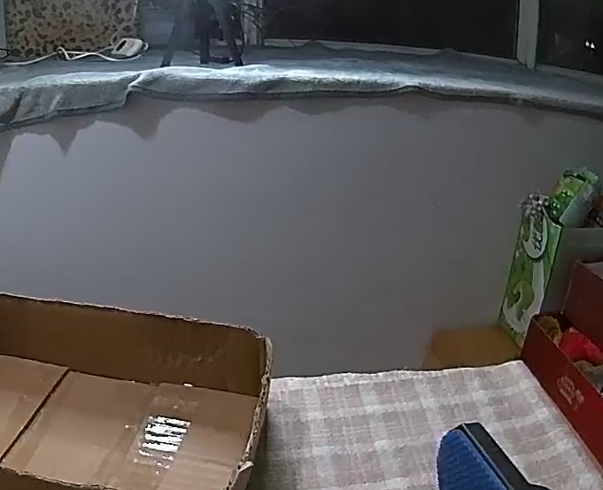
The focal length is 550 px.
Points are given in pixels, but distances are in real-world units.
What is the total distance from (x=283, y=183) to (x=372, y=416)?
475 millimetres

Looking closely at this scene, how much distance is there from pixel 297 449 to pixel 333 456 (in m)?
0.026

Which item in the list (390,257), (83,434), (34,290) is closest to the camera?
(83,434)

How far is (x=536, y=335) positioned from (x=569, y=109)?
15.43 inches

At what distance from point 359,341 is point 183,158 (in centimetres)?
44.4

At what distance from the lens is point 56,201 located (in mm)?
757

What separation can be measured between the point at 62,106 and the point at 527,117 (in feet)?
2.408

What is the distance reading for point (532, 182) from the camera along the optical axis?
89.9 cm

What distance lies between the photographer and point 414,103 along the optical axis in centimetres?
80.9

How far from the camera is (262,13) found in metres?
1.408

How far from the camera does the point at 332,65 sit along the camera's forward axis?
91.4 centimetres

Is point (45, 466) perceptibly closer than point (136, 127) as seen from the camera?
Yes

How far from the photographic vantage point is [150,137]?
753mm

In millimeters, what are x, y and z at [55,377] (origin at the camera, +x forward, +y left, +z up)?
(401, 197, -108)

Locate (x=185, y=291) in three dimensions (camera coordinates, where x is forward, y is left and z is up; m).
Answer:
(0.852, 0.183, -0.073)

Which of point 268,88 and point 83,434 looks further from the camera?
point 268,88

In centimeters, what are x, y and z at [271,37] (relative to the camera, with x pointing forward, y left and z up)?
(145.4, 7.0, 58.0)

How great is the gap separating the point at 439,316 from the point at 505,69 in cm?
75.4

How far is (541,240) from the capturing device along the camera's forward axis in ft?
2.864

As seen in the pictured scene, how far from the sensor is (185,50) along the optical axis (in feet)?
3.042

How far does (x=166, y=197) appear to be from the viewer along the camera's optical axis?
2.587 ft

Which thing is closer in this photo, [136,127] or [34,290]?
[136,127]

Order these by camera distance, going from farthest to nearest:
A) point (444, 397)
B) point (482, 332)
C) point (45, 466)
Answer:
point (482, 332) > point (444, 397) > point (45, 466)
